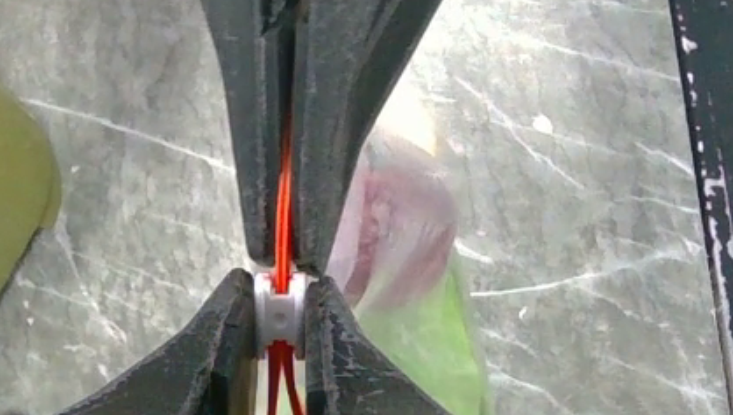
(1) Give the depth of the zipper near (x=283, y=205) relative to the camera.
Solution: 133 mm.
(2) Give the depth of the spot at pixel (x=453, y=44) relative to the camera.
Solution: 437 mm.
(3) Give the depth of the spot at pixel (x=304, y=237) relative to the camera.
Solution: 135 mm.
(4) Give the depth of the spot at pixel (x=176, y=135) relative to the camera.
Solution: 444 mm.
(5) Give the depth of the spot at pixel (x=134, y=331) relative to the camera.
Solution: 407 mm.
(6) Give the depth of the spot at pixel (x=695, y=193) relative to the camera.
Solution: 390 mm.
